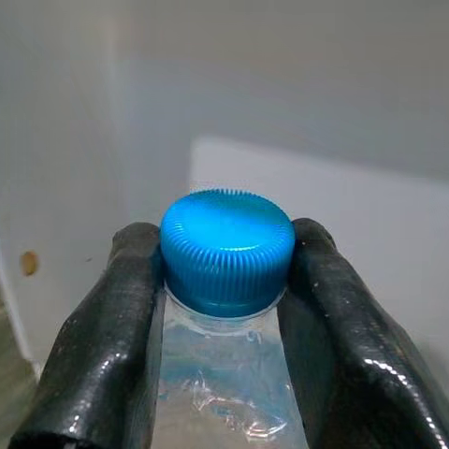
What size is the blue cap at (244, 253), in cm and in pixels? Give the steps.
True span ≈ 2.8 cm
Opposite edges: (162, 253), (291, 253)
Span in pixels = 291 - 162 = 129 px
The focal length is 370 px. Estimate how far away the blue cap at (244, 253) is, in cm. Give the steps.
Distance = focal length · true span / span in pixels = 370 · 2.8 / 129 = 8.0 cm
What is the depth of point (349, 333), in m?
0.060
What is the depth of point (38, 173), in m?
0.173
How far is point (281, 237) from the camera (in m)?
0.080
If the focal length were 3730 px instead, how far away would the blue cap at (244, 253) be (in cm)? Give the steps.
Distance = focal length · true span / span in pixels = 3730 · 2.8 / 129 = 81.0 cm
